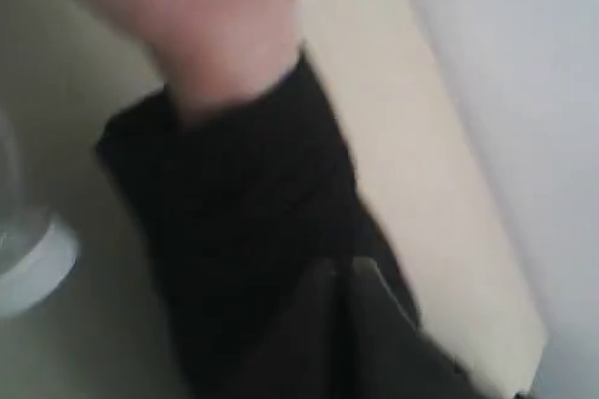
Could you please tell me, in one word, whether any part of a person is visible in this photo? Yes
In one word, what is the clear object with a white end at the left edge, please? Bottle
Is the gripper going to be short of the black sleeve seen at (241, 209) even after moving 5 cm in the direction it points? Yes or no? yes
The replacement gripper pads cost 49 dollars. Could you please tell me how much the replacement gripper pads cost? The replacement gripper pads cost 49 dollars.
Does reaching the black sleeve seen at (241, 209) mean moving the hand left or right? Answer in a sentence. Relative to the gripper, the black sleeve seen at (241, 209) is on the left.
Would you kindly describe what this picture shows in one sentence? A blurry close-up shows a person's hand and dark-sleeved arm above the dark tips of a gripper, with a clear container with a white end at the left and pale surfaces behind.
